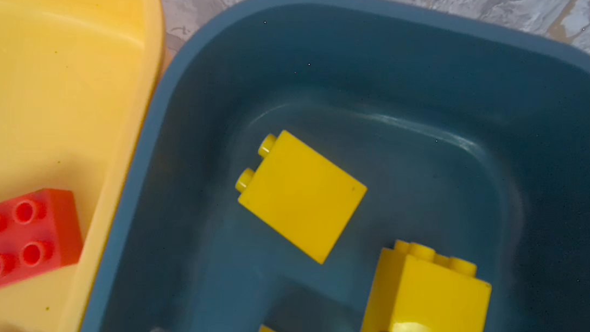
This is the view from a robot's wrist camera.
Can you estimate how wide the small yellow studded plastic brick located at 298,192 actually is?
~38 millimetres
How far does the camera sit from the dark teal-blue rounded plastic tub?
~156 millimetres
